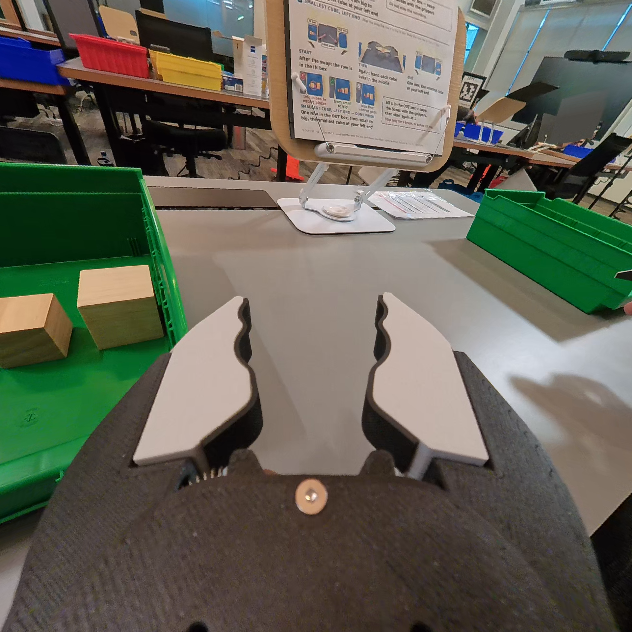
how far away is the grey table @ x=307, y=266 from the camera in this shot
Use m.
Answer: About 0.399 m.
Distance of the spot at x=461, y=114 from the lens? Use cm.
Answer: About 241.7 cm.
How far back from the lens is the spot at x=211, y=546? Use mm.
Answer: About 44 mm.
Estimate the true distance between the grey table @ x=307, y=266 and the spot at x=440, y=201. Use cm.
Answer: About 61.7 cm.
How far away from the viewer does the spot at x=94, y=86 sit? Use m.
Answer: About 1.258 m.
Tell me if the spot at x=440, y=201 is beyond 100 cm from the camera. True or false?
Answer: False.
